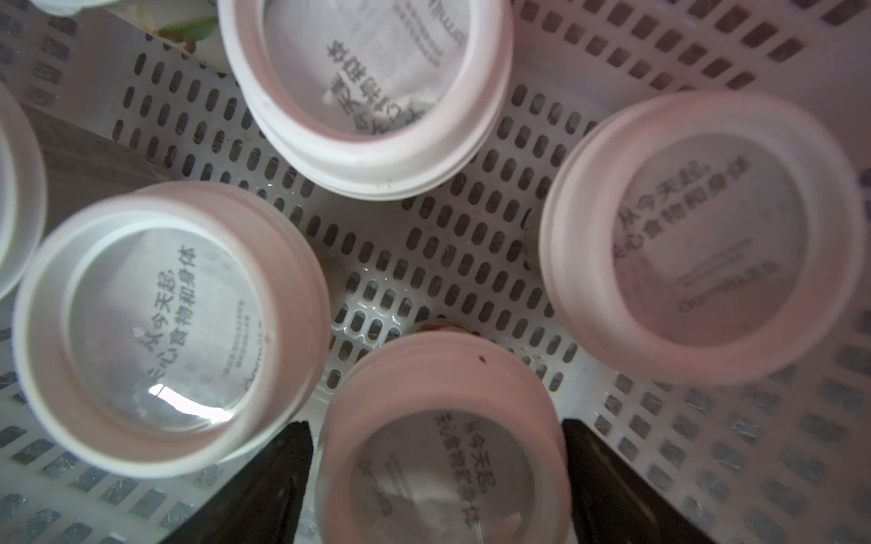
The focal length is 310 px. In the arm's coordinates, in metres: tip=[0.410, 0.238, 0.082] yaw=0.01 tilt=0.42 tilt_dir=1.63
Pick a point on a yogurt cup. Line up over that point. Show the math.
Yogurt cup: at (448, 448)
Where the gripper would land: (432, 440)
Error right in the picture ~ 0.004 m
Error up in the picture ~ 0.007 m, after correcting for the viewing angle (in raw pixels, the point is below the landing spot)
Picture right, in the arm's axes = (cos(yaw), sin(yaw)) = (cos(0.01), sin(0.01)) = (1.000, 0.010)
Picture up, in the arm's axes = (-sin(yaw), cos(yaw)) = (-0.010, 1.000)
Move = error right * picture right + error up * picture up = 0.004 * (1.000, 0.010) + 0.007 * (-0.010, 1.000) = (0.004, 0.007) m
New position = tip + move = (0.410, 0.238) + (0.004, 0.007) = (0.414, 0.245) m
Length of the move = sqrt(0.004**2 + 0.007**2) = 0.008 m
Already lined up (within 0.02 m)? 0.008 < 0.02, so yes
